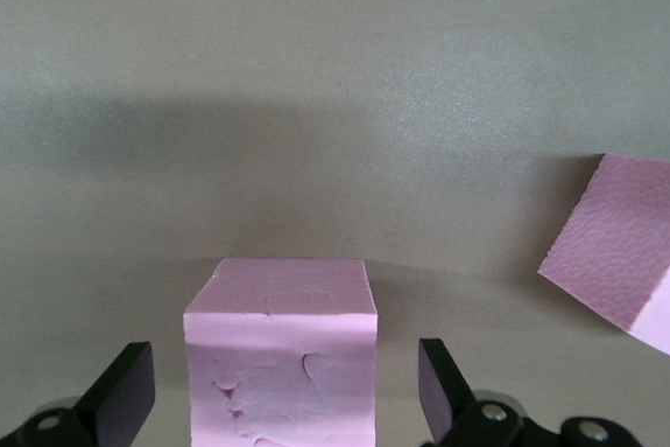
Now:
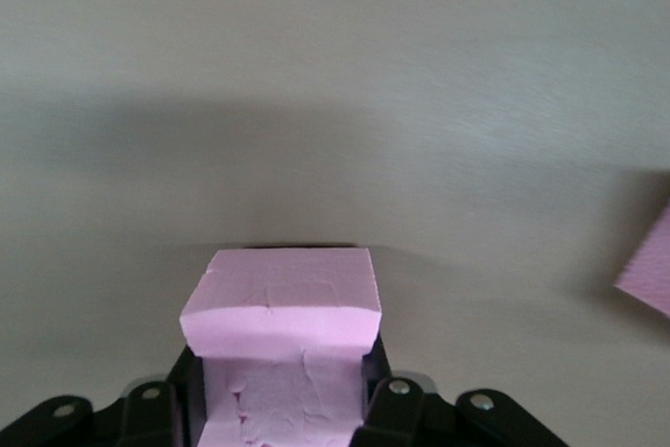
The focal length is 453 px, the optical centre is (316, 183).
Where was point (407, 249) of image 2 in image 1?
[328, 243]
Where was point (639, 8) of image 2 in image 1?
out of view
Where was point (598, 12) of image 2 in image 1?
[504, 1]
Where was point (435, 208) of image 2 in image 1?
[353, 201]
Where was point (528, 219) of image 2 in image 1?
[446, 209]
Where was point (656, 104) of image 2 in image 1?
[567, 90]
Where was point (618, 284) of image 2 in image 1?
[540, 270]
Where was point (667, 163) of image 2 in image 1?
[580, 149]
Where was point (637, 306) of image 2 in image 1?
[560, 291]
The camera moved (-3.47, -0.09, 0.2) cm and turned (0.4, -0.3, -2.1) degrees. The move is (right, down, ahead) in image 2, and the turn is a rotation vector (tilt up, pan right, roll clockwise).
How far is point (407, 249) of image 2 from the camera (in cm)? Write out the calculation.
In image 1: (328, 243)
Lens distortion: small
Without the rotation = (328, 243) rotated by (-0.4, 0.3, 2.1) degrees = (328, 247)
Parallax in x = 328 - 407 = -79 px
Pixels from centre = 328 - 316 = 12 px
Depth = (focal length × move right - pixels from centre × move ahead) / parallax = (453 × (-3.47) - 12 × 0.2) / (-79) = (-1571.91 - 2.4) / (-79) = -1574.31 / (-79) = 19.9 cm
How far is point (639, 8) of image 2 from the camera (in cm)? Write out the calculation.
In image 1: out of view, so can't triangulate
Depth by eye ≈ 18.4 cm
